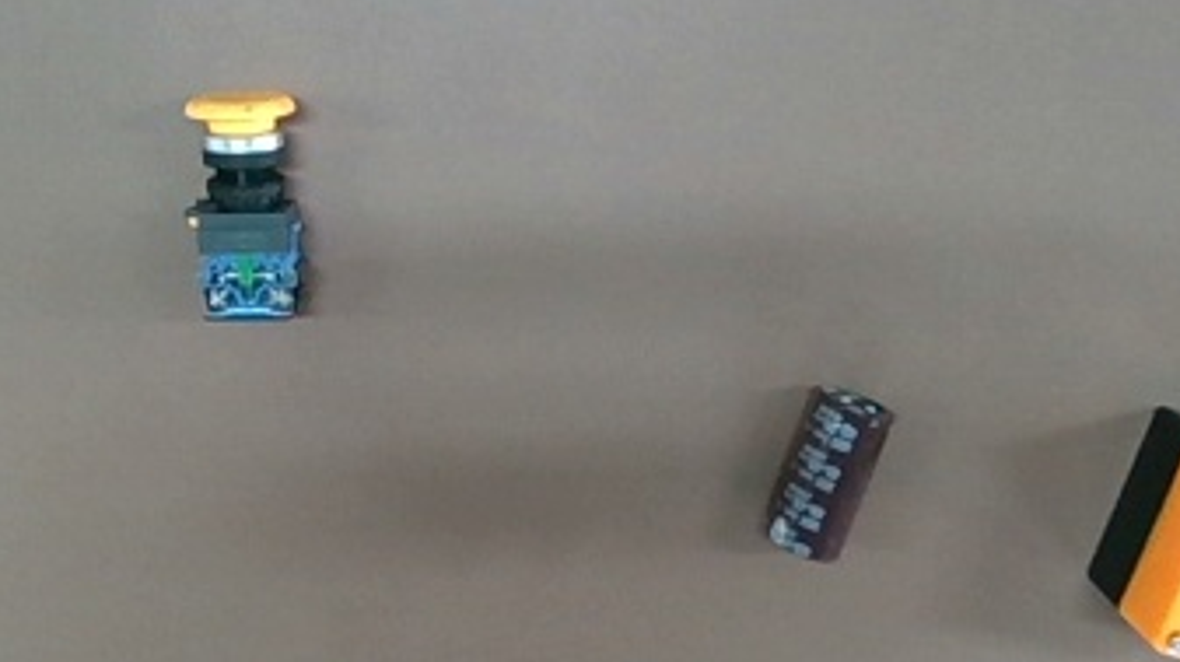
Prompt: If the yellow-capped button near (x=250, y=201) were moved to the other side of the small dark cylinder near (x=831, y=467), which way would it travel in the picture, right or left?
Response: right

Prompt: Taking horizontal pixel position as a number rising toward the right, does the small dark cylinder near (x=831, y=467) score lower than the yellow-capped button near (x=250, y=201)?
Response: no

Prompt: Looking from the bottom of the picture upward, is the yellow-capped button near (x=250, y=201) seen later than the small dark cylinder near (x=831, y=467)?
Response: yes

